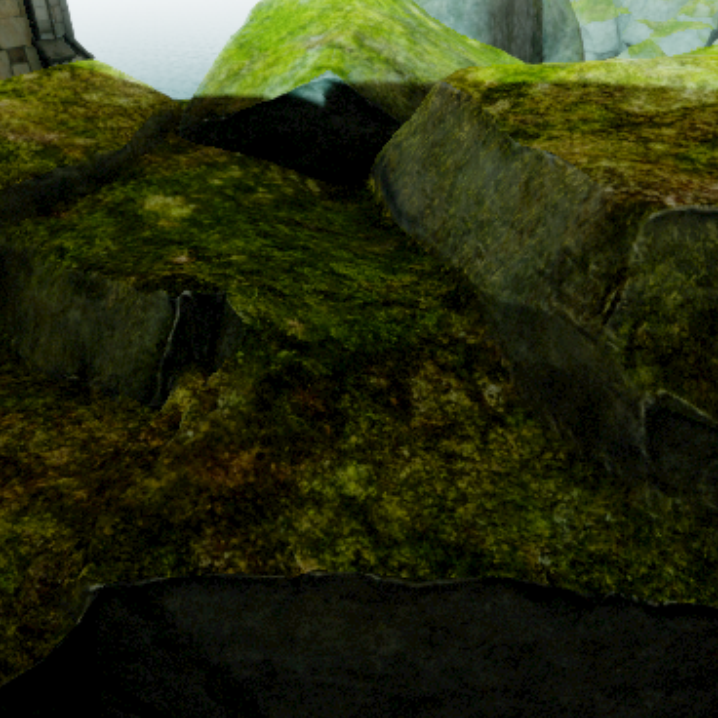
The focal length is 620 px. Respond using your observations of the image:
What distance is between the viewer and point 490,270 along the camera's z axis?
2055mm

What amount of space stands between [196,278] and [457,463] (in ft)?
3.48

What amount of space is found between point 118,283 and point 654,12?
2091 inches

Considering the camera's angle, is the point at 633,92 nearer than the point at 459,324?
No

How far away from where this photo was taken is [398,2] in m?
4.39

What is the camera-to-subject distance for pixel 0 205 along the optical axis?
257cm

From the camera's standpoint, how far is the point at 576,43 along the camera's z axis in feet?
26.5

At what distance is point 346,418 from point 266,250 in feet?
3.00

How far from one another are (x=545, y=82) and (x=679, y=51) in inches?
1942

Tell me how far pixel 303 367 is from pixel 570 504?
2.66 feet

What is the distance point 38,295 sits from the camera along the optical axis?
8.05 ft

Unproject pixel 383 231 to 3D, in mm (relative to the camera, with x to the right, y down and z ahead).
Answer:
(104, -584, 2812)

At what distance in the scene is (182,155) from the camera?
3.29 metres

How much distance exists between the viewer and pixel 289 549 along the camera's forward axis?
1.53 metres

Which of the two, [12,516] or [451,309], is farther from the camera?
[451,309]

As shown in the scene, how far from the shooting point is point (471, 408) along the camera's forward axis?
1856 millimetres

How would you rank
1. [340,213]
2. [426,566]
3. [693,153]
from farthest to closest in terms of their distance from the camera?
[340,213]
[693,153]
[426,566]

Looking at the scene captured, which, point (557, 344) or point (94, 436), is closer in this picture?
point (557, 344)

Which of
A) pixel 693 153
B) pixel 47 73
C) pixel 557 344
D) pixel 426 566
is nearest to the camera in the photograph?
pixel 426 566

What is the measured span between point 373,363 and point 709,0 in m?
53.1

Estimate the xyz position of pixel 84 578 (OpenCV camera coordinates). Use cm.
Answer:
(-63, 50, 142)

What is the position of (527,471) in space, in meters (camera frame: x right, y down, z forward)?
(0.44, 0.29, 1.71)

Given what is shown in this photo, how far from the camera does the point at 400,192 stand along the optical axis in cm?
276
